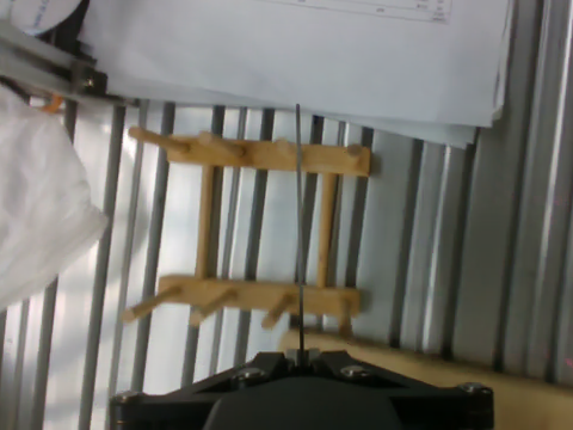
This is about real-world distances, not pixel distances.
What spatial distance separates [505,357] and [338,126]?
218 mm

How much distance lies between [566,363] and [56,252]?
14.97 inches

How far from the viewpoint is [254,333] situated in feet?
1.398

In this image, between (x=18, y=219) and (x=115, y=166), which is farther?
(x=115, y=166)

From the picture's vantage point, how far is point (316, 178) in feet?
1.368

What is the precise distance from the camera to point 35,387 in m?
0.443

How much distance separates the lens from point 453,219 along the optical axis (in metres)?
0.406

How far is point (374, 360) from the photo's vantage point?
40.3 centimetres

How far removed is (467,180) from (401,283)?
9.3 centimetres

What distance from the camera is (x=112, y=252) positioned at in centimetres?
43.8

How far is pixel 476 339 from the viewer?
407mm

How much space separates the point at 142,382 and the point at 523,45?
39.2 cm

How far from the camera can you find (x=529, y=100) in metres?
0.398

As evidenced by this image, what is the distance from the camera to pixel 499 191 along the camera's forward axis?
0.402 meters

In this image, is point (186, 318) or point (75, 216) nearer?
point (75, 216)

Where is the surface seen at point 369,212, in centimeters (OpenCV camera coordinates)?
(6.4, -0.2, 41.4)

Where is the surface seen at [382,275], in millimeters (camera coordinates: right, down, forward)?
(74, 47, 414)

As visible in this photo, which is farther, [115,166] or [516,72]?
[115,166]

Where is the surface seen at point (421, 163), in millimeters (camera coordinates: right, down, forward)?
(104, -40, 409)

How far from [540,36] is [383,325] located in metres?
0.248

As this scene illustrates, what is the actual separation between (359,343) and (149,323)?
167 mm
